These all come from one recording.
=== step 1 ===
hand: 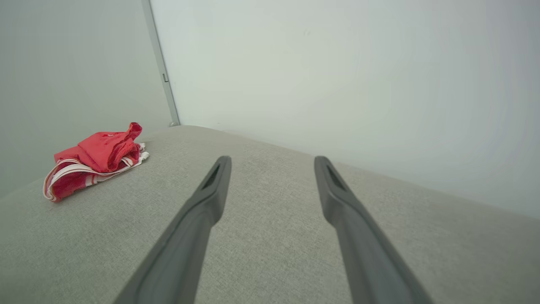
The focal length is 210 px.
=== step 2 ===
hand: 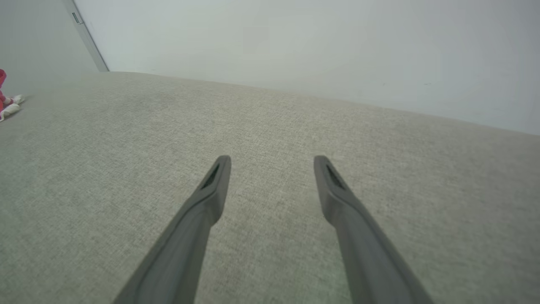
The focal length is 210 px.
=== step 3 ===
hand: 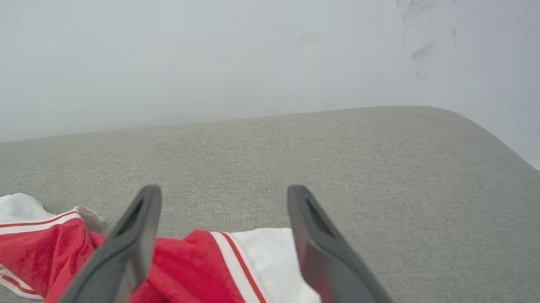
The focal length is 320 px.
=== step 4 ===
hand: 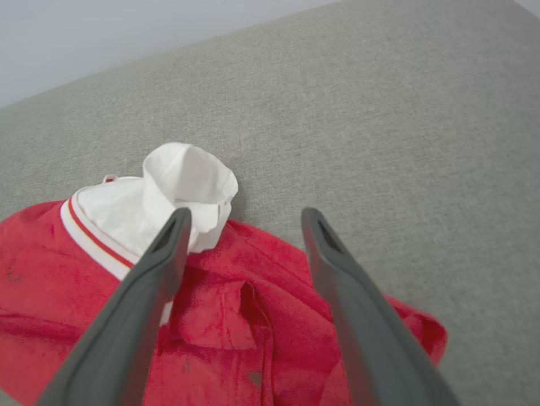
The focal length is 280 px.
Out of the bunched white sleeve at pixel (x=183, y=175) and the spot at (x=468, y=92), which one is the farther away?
spot at (x=468, y=92)
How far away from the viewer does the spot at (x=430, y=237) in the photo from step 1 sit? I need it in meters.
0.251
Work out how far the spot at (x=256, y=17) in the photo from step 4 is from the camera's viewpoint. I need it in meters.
0.503
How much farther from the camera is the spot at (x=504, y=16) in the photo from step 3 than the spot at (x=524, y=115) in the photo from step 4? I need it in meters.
0.416
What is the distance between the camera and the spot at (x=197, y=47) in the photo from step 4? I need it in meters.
0.361
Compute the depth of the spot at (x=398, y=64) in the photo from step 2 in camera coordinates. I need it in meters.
0.368
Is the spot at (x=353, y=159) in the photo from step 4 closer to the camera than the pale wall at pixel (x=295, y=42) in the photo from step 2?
Yes
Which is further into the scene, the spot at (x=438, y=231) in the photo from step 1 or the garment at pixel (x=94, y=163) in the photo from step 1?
garment at pixel (x=94, y=163) in the photo from step 1
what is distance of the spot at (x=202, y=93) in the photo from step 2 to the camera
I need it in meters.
0.305
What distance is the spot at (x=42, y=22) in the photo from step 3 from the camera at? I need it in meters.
0.534
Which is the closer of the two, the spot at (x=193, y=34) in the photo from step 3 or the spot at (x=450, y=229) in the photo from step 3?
spot at (x=450, y=229) in the photo from step 3
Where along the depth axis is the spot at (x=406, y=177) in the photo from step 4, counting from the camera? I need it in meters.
0.198
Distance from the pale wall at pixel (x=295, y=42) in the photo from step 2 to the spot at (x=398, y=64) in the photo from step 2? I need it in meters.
0.200
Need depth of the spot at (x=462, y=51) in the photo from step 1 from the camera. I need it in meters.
0.382
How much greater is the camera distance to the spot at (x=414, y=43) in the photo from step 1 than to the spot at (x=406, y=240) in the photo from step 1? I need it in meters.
0.173
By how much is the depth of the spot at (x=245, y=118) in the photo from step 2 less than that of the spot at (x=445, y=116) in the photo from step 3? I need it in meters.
0.254
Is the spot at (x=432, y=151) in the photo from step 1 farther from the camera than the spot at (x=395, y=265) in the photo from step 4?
Yes
